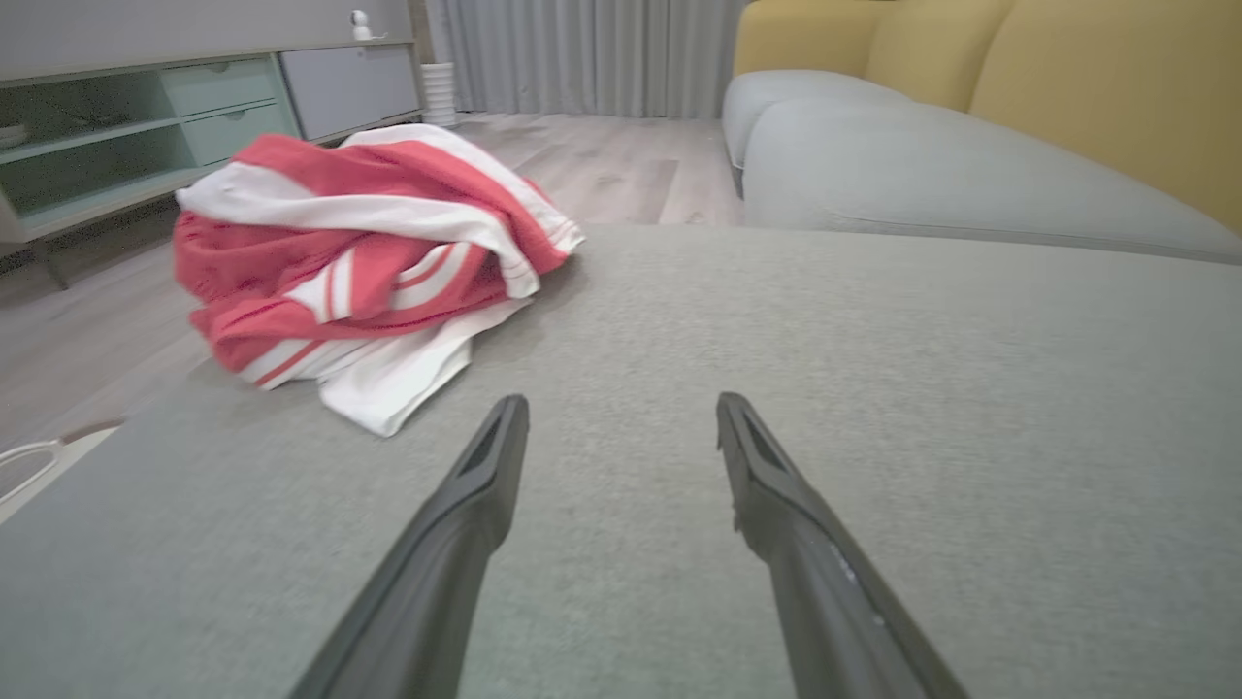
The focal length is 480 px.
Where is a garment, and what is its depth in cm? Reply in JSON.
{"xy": [359, 253], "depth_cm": 23.6}
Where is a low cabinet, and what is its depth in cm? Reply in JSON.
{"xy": [147, 116], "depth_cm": 137.1}
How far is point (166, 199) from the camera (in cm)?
164.9
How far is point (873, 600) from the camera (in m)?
0.060
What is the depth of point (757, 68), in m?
2.460
